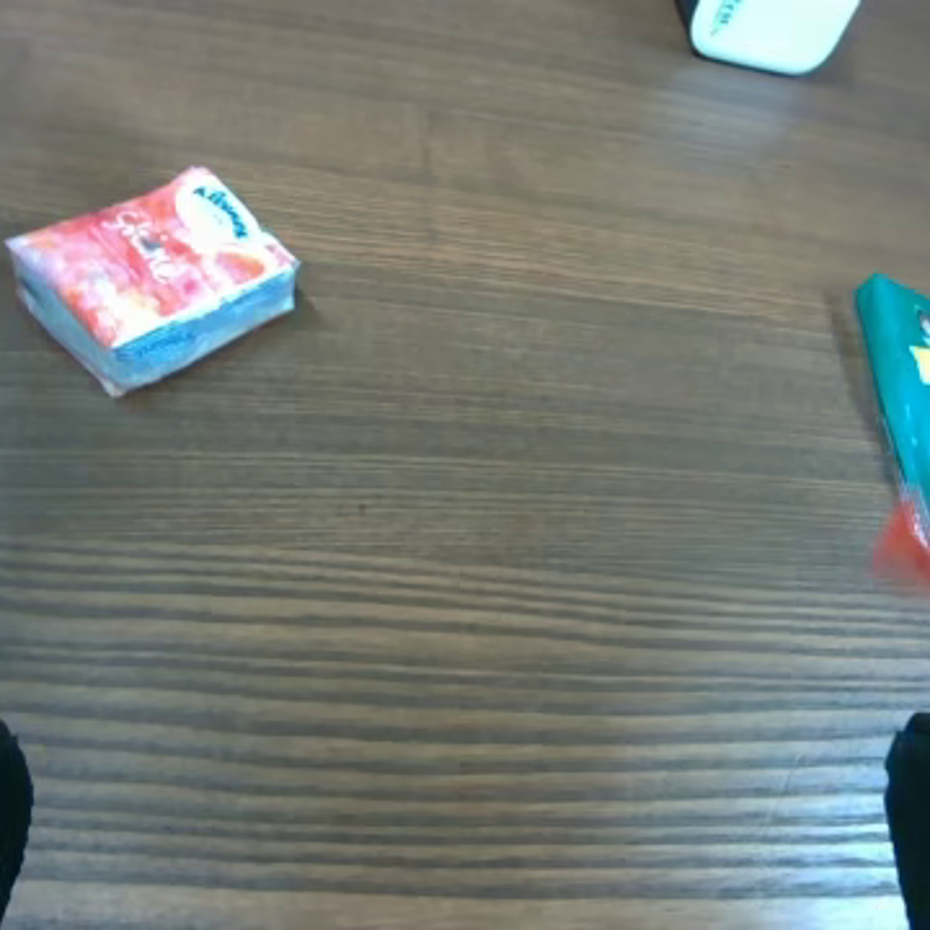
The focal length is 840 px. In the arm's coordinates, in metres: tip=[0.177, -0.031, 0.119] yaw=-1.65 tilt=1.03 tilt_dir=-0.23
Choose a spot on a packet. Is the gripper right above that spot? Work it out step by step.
Packet: at (153, 275)
Where the gripper would land: (322, 879)
Offset right in the image ≈ -0.070 m
Offset up in the image ≈ 0.159 m
Image right, in the arm's axes = (cos(yaw), sin(yaw)) = (cos(-1.65), sin(-1.65)) = (-0.079, -0.997)
Image up, in the arm's axes = (-sin(yaw), cos(yaw)) = (0.997, -0.079)
Move = offset right · image right + offset up · image up = -0.070 · (-0.079, -0.997) + 0.159 · (0.997, -0.079) = (0.164, 0.057) m
New position = tip + move = (0.177, -0.031) + (0.164, 0.057) = (0.341, 0.026) m
Length of the move = √(0.164² + 0.057²) = 0.174 m
Lined up (within 0.02 m)? 0.174 ≥ 0.02, so no
